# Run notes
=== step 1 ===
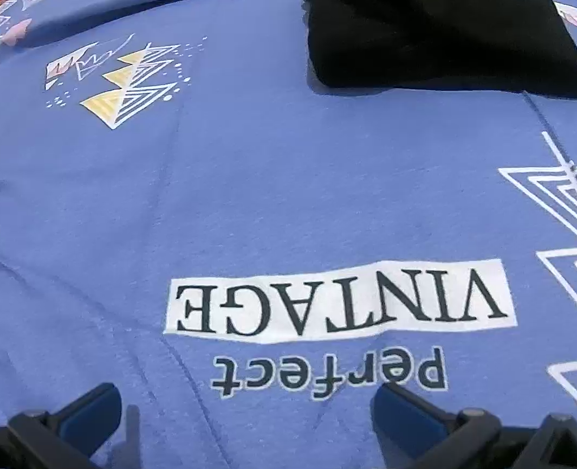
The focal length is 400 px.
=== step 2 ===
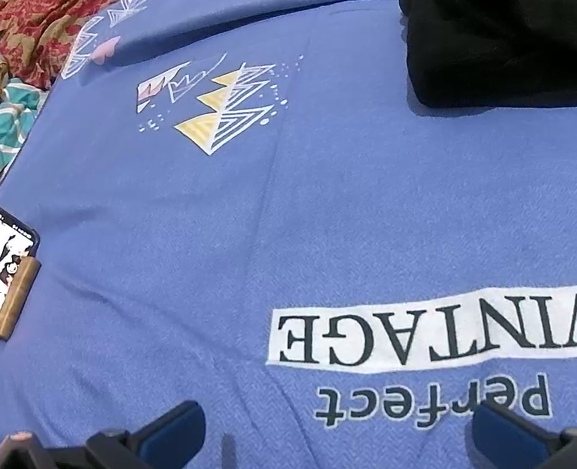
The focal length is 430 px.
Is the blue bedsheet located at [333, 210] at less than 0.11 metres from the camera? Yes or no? No
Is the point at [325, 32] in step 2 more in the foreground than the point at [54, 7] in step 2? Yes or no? Yes
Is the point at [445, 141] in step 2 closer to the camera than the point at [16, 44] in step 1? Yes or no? Yes
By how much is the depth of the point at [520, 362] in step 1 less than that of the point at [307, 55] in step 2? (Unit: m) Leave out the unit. 0.234
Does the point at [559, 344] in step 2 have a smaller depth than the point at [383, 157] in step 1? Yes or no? Yes
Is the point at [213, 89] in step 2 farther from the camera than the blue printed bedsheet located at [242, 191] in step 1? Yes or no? Yes
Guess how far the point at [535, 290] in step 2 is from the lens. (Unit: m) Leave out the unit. 0.169
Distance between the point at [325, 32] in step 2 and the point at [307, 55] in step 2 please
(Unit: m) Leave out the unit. 0.053
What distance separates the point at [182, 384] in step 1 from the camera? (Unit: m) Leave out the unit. 0.160
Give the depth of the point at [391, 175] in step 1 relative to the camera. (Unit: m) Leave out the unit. 0.219
